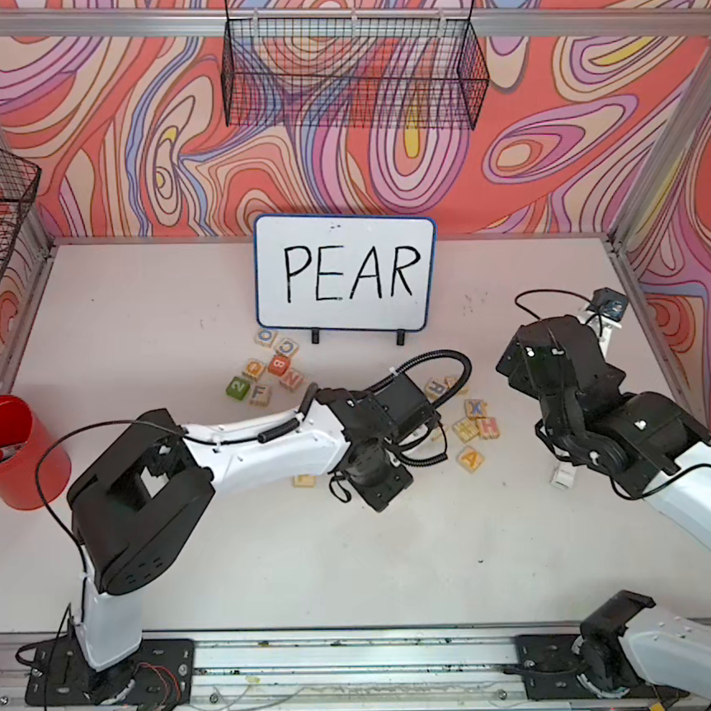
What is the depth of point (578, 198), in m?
1.20
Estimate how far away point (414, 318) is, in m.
1.05
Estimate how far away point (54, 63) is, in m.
0.97
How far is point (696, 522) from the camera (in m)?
0.48
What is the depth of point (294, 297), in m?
1.05
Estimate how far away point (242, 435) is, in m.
0.54
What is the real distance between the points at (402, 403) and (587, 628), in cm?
33.3
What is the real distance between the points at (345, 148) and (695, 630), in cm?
85.3
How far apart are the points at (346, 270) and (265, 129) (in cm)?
30.3
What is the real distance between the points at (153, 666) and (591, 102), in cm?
109.0
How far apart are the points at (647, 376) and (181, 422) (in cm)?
87.2
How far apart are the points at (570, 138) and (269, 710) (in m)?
1.02
